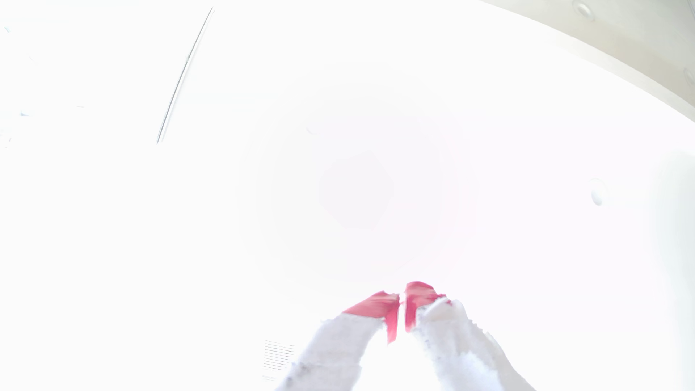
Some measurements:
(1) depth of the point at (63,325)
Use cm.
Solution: Depth: 31.8 centimetres.
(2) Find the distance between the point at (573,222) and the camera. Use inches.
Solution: 16.0 inches or so.
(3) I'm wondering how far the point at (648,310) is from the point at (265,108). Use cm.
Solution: That's roughly 47.4 centimetres.
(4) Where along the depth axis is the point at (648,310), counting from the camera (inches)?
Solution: Depth: 16.3 inches.
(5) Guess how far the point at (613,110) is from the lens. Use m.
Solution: Close to 0.429 metres.
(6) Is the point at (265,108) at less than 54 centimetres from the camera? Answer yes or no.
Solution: Yes
